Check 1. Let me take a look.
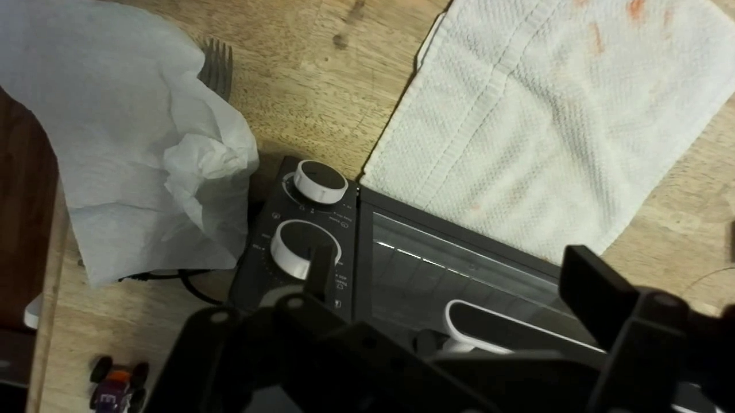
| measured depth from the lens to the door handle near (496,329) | 235 millimetres |
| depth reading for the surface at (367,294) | 276 millimetres |
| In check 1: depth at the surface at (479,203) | 425 millimetres |
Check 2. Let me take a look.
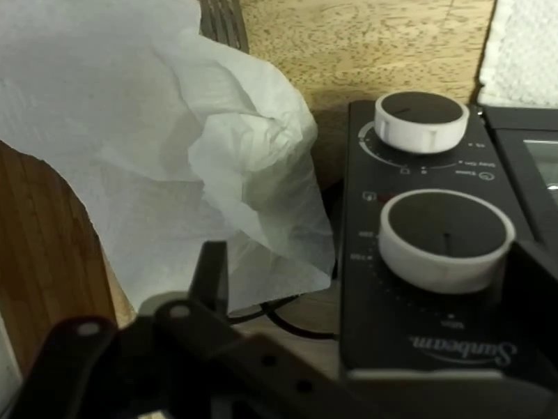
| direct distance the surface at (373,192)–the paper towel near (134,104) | 159 millimetres |
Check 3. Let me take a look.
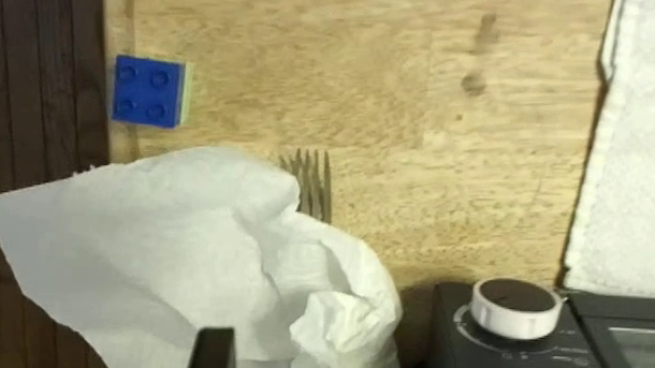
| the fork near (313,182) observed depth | 447 millimetres |
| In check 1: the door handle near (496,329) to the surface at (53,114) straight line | 374 millimetres |
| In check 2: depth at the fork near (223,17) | 298 millimetres |
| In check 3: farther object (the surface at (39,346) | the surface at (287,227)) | the surface at (39,346) |
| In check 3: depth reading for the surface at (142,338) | 441 millimetres |
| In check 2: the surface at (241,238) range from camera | 330 millimetres |
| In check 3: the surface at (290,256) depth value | 415 millimetres |
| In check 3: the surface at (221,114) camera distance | 443 millimetres |
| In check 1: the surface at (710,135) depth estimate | 413 millimetres |
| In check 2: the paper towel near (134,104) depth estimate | 298 millimetres |
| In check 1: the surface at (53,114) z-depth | 343 millimetres |
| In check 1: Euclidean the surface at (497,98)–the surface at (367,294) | 222 millimetres |
